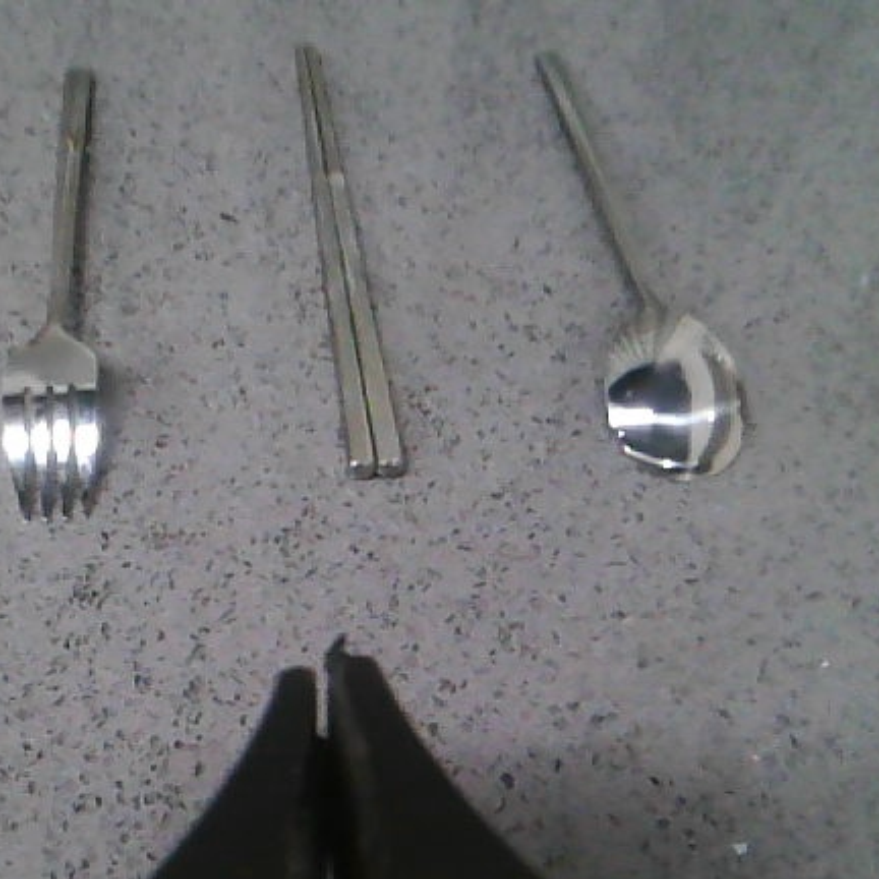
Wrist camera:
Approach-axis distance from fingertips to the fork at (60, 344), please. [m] 0.158 metres
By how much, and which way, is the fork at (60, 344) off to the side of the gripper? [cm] left by 7.0 centimetres
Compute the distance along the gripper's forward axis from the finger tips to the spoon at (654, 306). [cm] 18.5 centimetres
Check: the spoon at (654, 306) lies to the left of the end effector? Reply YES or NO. NO
